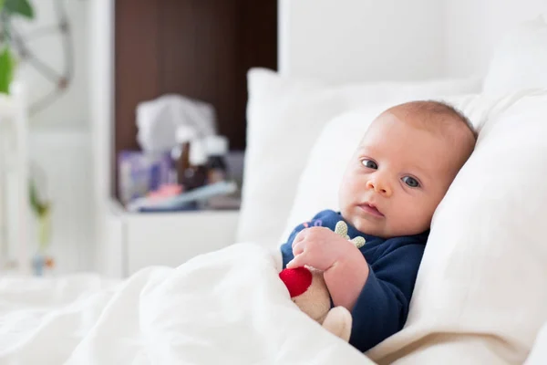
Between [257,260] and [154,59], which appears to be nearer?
[257,260]

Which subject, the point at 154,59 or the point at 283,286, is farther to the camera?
the point at 154,59

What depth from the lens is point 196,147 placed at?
2205mm

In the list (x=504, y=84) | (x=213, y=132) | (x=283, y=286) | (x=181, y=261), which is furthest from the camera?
(x=213, y=132)

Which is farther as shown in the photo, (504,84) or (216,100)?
(216,100)

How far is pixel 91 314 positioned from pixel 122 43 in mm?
1795

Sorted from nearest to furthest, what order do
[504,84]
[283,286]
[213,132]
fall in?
1. [283,286]
2. [504,84]
3. [213,132]

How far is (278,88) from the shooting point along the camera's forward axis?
5.37 ft

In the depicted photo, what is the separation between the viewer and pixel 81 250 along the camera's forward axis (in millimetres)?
2949

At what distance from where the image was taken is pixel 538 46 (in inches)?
43.7

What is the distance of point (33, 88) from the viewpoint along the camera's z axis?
2.88 m

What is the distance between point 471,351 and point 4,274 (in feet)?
6.09

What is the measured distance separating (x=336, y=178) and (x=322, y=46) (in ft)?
2.75

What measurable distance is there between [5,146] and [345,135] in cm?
143

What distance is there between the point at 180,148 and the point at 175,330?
1.64m

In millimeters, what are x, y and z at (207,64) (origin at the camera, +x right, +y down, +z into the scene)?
(-257, -459, 2754)

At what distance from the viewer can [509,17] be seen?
158cm

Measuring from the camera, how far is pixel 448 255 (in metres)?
0.73

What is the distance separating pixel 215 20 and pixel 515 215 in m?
2.19

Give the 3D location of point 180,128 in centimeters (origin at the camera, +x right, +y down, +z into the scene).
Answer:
(-30, -18, 232)

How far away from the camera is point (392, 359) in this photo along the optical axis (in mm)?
777

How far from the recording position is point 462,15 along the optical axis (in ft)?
6.02

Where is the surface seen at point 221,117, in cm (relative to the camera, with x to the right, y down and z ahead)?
(-20, -26, 279)
